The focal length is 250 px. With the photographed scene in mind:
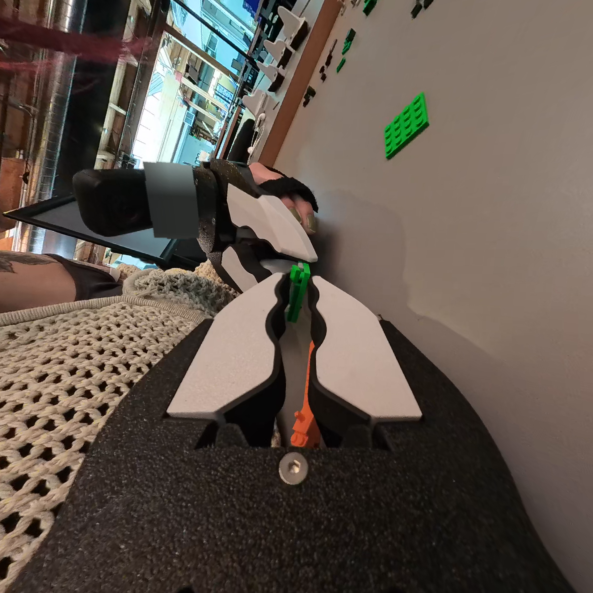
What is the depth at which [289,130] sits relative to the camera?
476 mm

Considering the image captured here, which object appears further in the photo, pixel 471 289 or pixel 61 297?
pixel 61 297

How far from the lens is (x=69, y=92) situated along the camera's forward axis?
357.9cm

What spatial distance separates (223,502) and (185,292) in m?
0.233

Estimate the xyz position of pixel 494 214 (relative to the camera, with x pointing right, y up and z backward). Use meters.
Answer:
(0.087, 0.036, -0.109)

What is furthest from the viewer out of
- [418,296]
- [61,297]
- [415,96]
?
[61,297]

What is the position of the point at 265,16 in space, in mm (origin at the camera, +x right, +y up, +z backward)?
(-357, 3214, -2859)

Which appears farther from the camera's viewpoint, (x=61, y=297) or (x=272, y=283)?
(x=61, y=297)

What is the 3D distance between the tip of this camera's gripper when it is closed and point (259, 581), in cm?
11.8

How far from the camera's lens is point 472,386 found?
0.097 meters

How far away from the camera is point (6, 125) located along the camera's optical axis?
3300 millimetres

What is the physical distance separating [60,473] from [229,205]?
0.174 m

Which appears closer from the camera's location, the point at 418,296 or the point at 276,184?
the point at 418,296

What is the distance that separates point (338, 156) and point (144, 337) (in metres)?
0.245

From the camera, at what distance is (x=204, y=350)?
8.0 cm

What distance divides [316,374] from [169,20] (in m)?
7.116

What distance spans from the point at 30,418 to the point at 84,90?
5664 millimetres

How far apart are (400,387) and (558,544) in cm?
6.0

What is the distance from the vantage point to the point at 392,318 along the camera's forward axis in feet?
0.456

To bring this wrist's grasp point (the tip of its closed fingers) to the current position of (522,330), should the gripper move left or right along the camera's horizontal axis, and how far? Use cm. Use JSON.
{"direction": "right", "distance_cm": 8.0}

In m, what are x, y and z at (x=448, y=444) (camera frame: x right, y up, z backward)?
(0.035, -0.034, -0.057)

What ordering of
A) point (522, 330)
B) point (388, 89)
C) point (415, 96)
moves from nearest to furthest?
point (522, 330) < point (415, 96) < point (388, 89)

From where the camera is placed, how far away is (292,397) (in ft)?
0.651

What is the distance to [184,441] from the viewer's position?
2.25 inches

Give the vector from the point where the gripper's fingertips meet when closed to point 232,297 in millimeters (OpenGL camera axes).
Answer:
(-81, -11, -169)

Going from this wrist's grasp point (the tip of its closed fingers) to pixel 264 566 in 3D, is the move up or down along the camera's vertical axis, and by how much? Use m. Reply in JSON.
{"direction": "down", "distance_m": 0.051}

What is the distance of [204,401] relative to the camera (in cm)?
6.5
